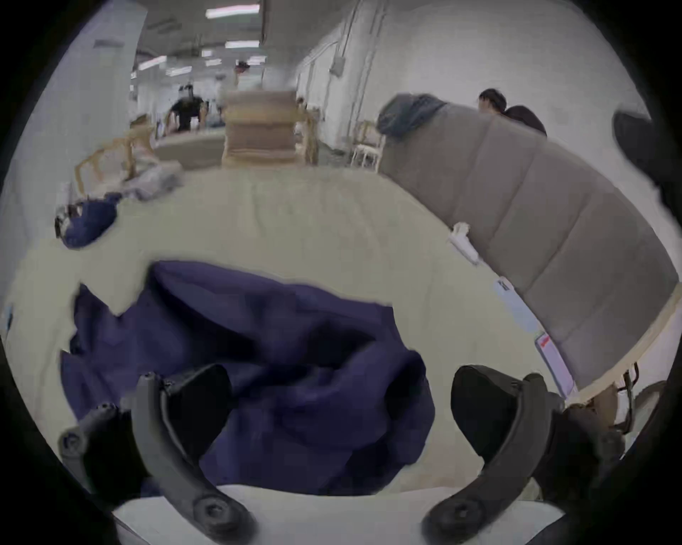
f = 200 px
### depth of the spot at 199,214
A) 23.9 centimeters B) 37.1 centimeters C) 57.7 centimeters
B)

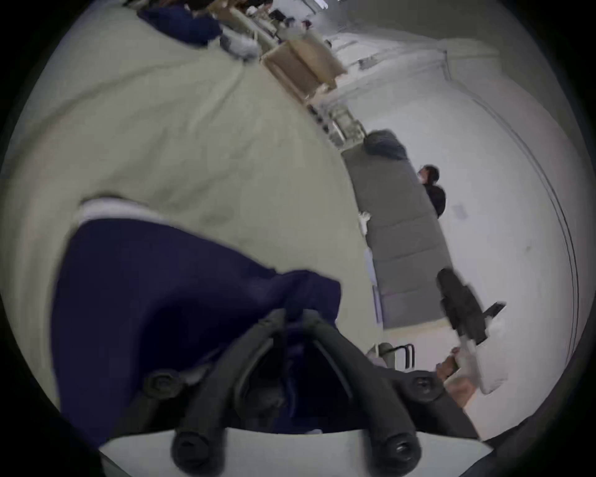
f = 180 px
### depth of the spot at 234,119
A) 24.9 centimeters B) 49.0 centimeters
A)

